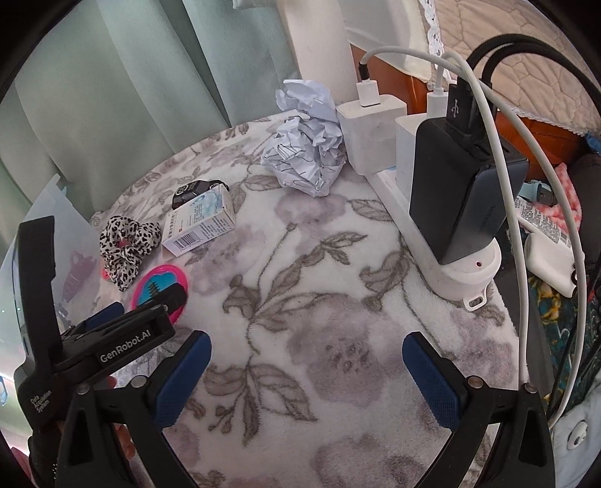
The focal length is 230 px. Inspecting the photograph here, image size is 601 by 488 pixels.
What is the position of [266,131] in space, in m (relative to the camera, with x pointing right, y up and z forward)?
(-0.055, 0.195, 0.296)

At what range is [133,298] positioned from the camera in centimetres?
18.2

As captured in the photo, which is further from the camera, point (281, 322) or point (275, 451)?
point (281, 322)

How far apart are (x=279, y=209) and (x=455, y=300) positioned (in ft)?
0.499

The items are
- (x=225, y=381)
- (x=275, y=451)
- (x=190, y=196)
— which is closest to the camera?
(x=275, y=451)

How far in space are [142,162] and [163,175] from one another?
0.216 feet

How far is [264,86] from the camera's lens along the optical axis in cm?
26.9

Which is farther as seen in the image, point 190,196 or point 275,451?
point 190,196

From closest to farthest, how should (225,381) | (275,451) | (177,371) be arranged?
(177,371) → (275,451) → (225,381)

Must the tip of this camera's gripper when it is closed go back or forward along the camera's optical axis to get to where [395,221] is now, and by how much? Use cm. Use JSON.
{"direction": "forward", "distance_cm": 2.4}

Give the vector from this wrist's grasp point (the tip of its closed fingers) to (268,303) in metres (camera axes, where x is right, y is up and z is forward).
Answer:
(-0.024, 0.011, 0.020)

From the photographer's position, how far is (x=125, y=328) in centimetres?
9.5

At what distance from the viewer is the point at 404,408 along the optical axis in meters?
0.094

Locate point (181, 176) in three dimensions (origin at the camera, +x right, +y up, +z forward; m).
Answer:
(-0.189, 0.136, 0.302)

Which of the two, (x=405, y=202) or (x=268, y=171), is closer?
(x=405, y=202)

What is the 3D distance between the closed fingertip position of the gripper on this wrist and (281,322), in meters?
0.018

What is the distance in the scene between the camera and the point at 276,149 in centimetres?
15.1

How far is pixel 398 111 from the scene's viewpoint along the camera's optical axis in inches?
4.40

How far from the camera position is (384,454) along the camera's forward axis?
0.273ft

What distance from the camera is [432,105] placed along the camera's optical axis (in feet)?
0.280

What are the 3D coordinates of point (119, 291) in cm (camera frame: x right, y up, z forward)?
(-22.1, -3.2, 21.0)

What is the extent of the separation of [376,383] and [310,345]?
1.72 inches

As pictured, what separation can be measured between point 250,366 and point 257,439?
0.154 feet

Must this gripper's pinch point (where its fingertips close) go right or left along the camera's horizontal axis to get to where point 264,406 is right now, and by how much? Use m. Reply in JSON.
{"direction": "left", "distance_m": 0.024}

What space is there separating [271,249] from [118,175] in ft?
1.337

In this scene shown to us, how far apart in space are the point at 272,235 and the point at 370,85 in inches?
5.15

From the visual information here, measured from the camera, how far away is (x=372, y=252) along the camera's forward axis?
148 mm
